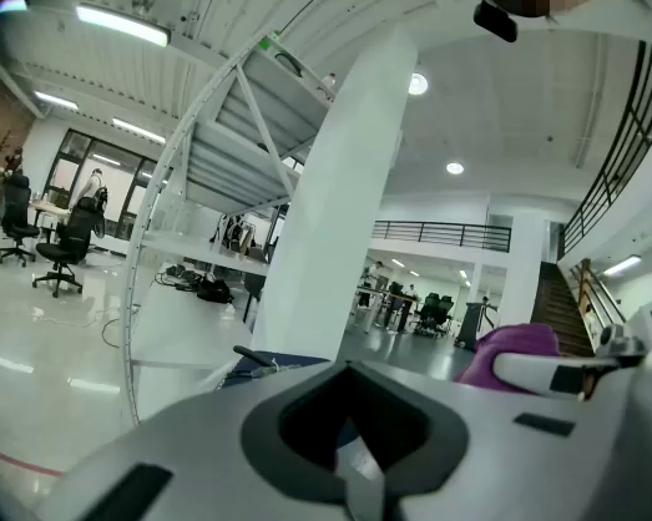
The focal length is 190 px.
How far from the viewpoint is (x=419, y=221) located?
5.595 metres

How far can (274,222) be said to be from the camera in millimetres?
5486

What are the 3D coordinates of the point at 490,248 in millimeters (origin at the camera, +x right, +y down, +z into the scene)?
(4420, -377, 3984)

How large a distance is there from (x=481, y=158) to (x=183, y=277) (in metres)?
6.332

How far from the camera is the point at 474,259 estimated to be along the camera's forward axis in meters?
4.209

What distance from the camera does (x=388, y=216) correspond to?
644.4 centimetres

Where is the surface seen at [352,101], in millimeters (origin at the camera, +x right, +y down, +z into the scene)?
(81, -597, 587)

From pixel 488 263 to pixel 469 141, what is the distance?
125.64 inches

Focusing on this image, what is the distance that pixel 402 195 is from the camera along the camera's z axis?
6.006 metres

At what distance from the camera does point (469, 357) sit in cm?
244.6

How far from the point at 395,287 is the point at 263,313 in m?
3.403

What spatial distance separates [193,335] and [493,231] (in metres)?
6.256

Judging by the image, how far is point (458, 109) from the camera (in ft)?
9.191

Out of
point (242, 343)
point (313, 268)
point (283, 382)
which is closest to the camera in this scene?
point (283, 382)

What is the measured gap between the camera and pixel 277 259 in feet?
2.040

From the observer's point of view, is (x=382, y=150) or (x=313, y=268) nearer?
(x=313, y=268)

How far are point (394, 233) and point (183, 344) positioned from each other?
250.57 inches

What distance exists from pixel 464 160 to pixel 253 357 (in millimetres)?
6065

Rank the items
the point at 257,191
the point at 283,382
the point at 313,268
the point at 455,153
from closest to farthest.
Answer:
the point at 283,382
the point at 313,268
the point at 257,191
the point at 455,153

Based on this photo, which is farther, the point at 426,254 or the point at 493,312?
the point at 426,254

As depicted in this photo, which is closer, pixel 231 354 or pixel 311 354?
pixel 311 354

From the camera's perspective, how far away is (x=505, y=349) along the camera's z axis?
10.6cm

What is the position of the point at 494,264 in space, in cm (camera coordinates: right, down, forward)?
(435.5, 6.8, 378.4)
